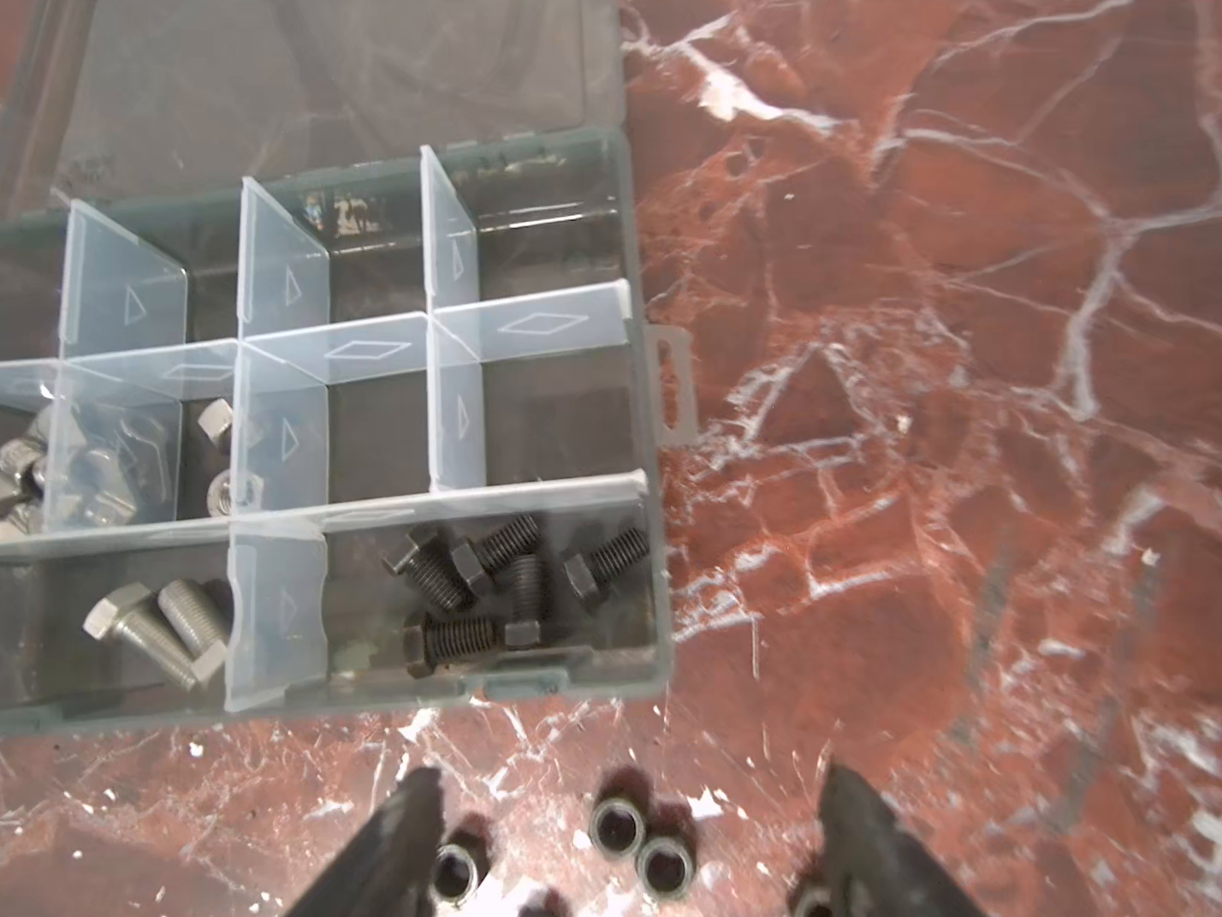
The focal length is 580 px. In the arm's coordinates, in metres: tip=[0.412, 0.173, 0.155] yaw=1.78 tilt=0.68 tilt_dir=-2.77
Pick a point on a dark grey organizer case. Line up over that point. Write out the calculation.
Dark grey organizer case: at (652, 411)
Going straight down, the gripper lands at: (656, 692)
Gap right in the image ≈ -0.001 m
Gap up in the image ≈ 0.089 m
Image right, in the arm's axes = (cos(yaw), sin(yaw)) = (cos(1.78), sin(1.78)) = (-0.208, 0.978)
Image up, in the arm's axes = (-sin(yaw), cos(yaw)) = (-0.978, -0.208)
Move = gap right * image right + gap up * image up = -0.001 * (-0.208, 0.978) + 0.089 * (-0.978, -0.208) = (-0.087, -0.019) m
Goal = tip + move = (0.412, 0.173) + (-0.087, -0.019) = (0.325, 0.154) m
Distance to move = sqrt((-0.087)^2 + (-0.019)^2) = 0.089 m
Already lined up (within 0.02 m)? 0.089 >= 0.02, so no
